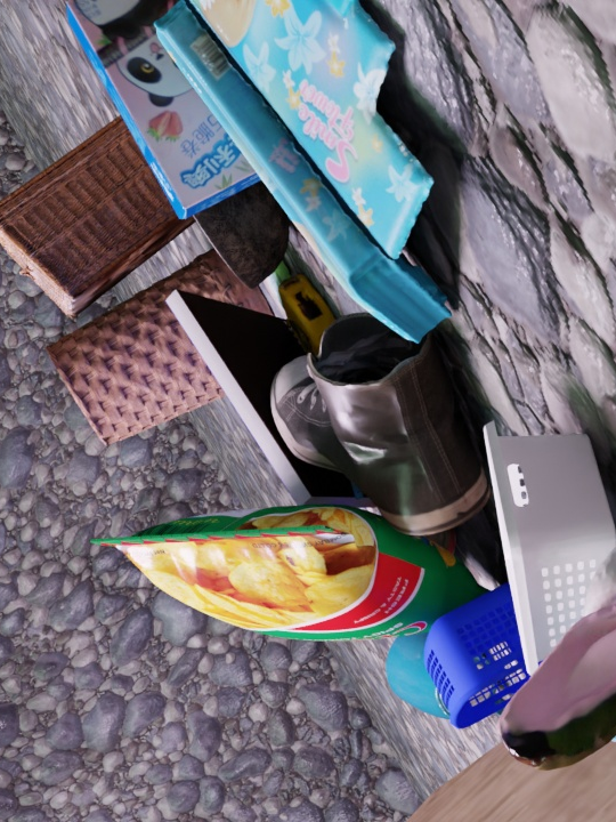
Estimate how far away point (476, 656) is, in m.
0.71
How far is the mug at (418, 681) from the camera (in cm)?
101.2
